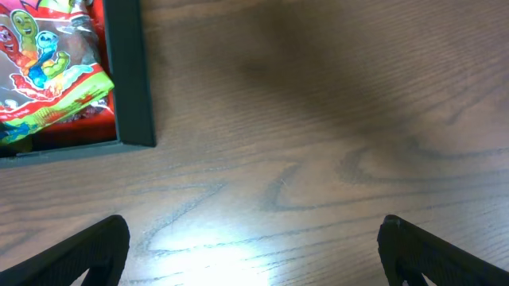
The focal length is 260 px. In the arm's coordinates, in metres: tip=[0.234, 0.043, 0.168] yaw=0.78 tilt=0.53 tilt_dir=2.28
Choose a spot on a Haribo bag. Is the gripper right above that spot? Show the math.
Haribo bag: pixel (53, 78)
Where the gripper would land: (245, 192)
Offset right in the picture ≈ -0.141 m
Offset up in the picture ≈ 0.089 m
Picture right, in the arm's axes = (cos(yaw), sin(yaw)) = (cos(0.78), sin(0.78)) = (0.711, 0.703)
Picture up, in the arm's axes = (-sin(yaw), cos(yaw)) = (-0.703, 0.711)
Move = offset right × picture right + offset up × picture up = -0.141 × (0.711, 0.703) + 0.089 × (-0.703, 0.711) = (-0.163, -0.036) m
Target = tip + move = (0.234, 0.043) + (-0.163, -0.036) = (0.071, 0.007) m
Distance to move = √((-0.163)² + (-0.036)²) = 0.167 m
Lined up (within 0.02 m)? 0.167 ≥ 0.02, so no
